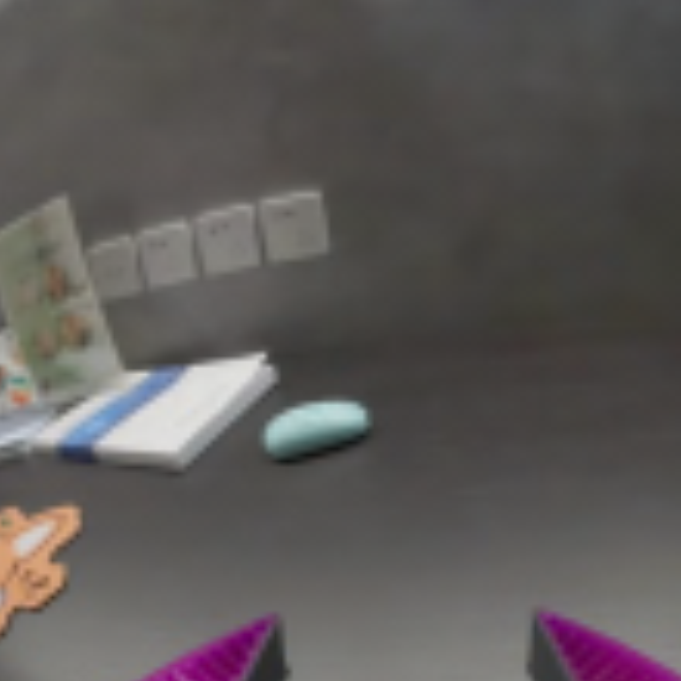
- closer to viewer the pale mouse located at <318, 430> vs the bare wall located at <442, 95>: the pale mouse
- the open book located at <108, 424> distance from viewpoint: 649 millimeters
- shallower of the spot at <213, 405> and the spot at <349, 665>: the spot at <349, 665>
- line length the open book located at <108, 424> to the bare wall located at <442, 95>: 608 millimeters
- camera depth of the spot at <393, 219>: 734 millimeters
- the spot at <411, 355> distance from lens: 723 millimeters
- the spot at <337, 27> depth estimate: 656 millimeters
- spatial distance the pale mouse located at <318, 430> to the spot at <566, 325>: 423 millimeters
